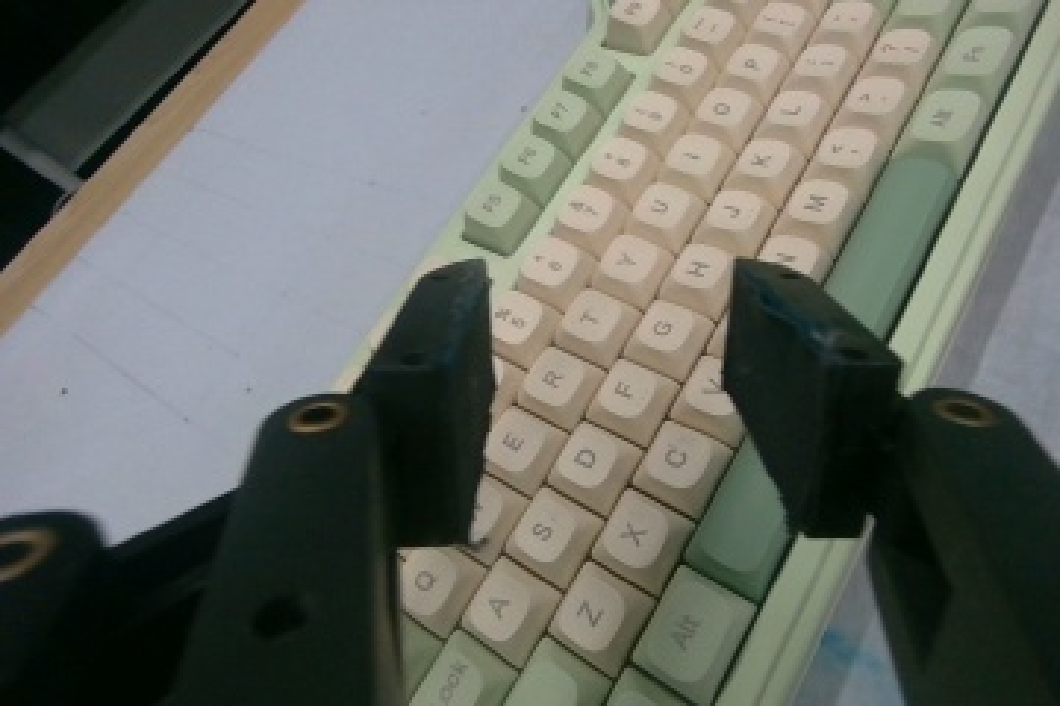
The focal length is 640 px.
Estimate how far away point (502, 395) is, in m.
0.164
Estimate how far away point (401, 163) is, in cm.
27.4
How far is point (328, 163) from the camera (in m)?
0.291
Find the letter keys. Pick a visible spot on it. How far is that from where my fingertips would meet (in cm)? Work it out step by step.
Where the fingertips would meet: pixel (606, 326), depth ≈ 10.8 cm
Letter keys: pixel (646, 398), depth ≈ 15.2 cm
Forward = object depth − fingertip depth = 15.2 − 10.8 = 4.4 cm
Right of the fingertips ≈ 1.1 cm
Down from the fingertips ≈ 1.5 cm
Distance = √(forward² + right² + down²) = √(4.4² + 1.1² + 1.5²) = 4.8 cm
